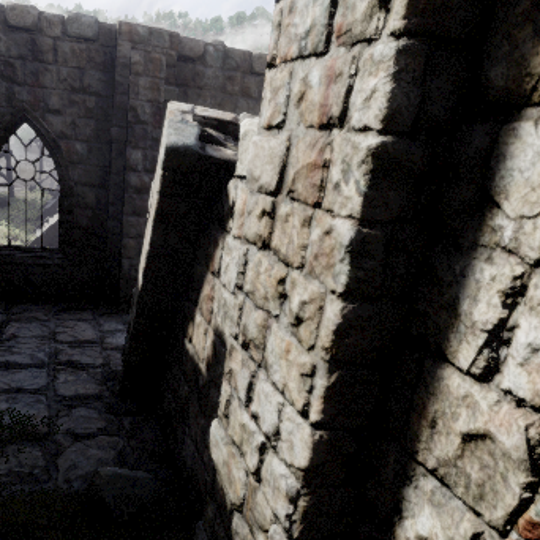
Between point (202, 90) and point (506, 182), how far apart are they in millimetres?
10822

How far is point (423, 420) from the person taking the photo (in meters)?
2.22

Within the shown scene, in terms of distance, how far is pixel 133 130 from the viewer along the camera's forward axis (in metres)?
10.9

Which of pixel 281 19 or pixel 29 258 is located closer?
pixel 281 19

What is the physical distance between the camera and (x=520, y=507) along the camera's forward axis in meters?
1.77

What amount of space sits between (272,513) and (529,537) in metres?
1.38

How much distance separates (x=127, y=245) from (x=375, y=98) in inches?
385

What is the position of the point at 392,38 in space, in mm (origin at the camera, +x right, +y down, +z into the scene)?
(424, -831, 2074)

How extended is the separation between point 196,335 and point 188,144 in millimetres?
1952

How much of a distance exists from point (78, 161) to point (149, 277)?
6.54 m

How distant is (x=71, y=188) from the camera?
11.2 meters

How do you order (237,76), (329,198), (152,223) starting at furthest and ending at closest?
(237,76) → (152,223) → (329,198)

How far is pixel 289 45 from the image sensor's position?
114 inches

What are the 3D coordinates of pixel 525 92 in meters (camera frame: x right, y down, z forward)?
(0.84, -0.58, 1.96)

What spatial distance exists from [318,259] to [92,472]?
4709mm

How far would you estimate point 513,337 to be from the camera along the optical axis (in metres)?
1.88

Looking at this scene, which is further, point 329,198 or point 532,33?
point 329,198

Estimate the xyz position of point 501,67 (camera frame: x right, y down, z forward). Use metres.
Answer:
(0.80, -0.71, 2.07)

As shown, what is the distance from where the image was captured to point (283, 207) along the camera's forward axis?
283cm

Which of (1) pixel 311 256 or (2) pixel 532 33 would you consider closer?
(2) pixel 532 33

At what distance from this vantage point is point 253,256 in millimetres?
3169

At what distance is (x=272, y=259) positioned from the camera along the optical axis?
9.56 feet

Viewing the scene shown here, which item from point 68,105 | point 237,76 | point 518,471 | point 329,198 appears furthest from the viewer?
point 237,76
